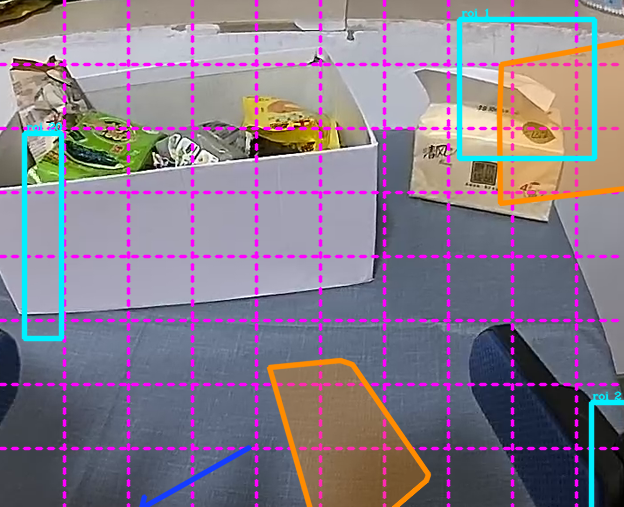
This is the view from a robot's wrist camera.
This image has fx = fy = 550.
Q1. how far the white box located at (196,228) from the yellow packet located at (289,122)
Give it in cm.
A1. 10.9

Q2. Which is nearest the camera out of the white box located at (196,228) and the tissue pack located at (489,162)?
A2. white box

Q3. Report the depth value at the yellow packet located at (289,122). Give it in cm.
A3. 39.9

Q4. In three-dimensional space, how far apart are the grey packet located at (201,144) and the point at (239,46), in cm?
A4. 20.5

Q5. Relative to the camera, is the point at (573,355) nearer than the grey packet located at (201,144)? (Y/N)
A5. Y.

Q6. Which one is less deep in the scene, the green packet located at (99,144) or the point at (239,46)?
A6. green packet located at (99,144)

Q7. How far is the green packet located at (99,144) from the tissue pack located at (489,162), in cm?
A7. 32.6

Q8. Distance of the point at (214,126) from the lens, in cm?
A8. 43.1

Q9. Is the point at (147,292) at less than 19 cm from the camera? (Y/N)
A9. N.

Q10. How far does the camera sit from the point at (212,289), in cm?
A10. 39.7

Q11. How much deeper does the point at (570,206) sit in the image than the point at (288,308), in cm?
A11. 25.1

